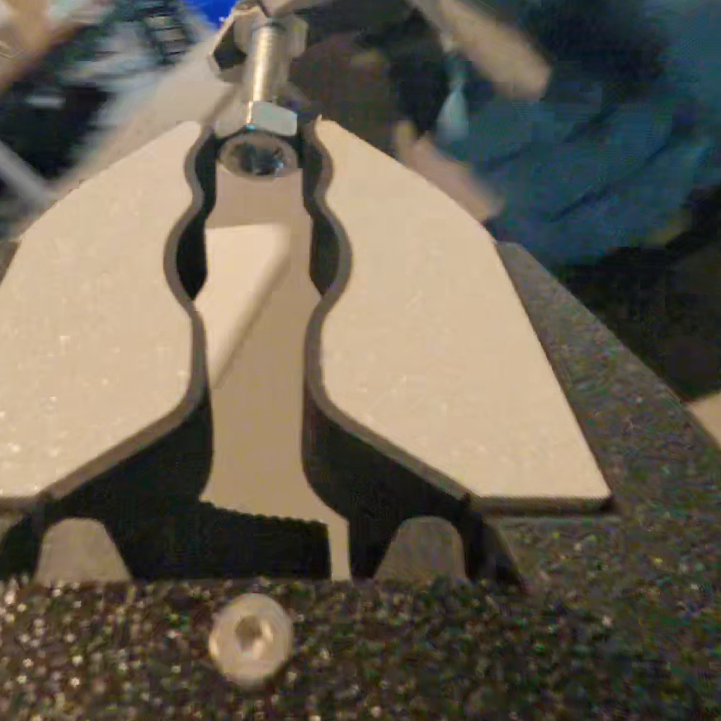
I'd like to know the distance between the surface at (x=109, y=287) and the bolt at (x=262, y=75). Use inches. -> 2.6
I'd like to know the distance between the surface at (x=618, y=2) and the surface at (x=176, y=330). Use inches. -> 6.2
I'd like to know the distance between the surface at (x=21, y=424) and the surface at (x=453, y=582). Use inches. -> 1.7
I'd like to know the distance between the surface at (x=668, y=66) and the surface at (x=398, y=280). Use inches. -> 5.8
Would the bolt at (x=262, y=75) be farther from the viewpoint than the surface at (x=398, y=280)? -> yes
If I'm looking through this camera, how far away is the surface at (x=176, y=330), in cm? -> 7.9
